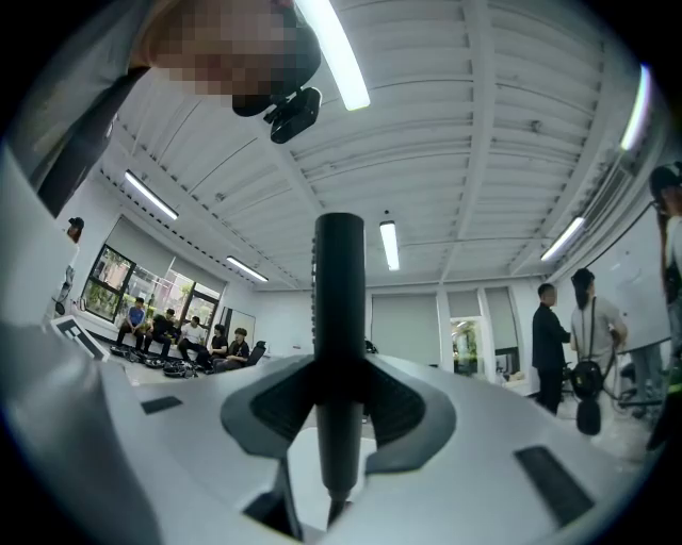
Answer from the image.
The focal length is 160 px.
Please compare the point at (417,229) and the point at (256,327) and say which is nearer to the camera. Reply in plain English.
Depth-wise, of the point at (417,229) and the point at (256,327), the nearer is the point at (417,229).
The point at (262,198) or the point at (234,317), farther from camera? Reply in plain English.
Of the point at (262,198) and the point at (234,317), the more remote from the camera is the point at (234,317).
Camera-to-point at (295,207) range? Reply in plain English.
The point at (295,207) lies at roughly 213 centimeters from the camera.
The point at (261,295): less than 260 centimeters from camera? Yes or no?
no
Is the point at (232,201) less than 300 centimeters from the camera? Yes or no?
yes
